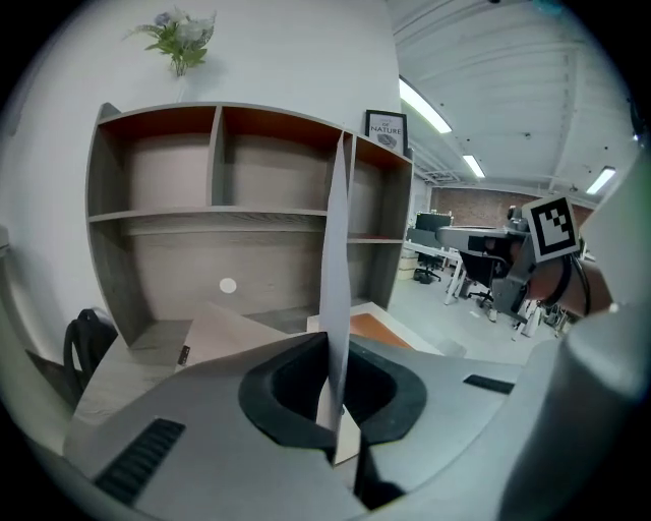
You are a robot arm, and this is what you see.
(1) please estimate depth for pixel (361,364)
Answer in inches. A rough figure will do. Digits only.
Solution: 3
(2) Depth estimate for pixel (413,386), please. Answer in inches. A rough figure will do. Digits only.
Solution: 2
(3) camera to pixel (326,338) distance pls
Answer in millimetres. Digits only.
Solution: 96
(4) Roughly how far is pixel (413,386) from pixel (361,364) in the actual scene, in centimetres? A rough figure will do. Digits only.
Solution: 3
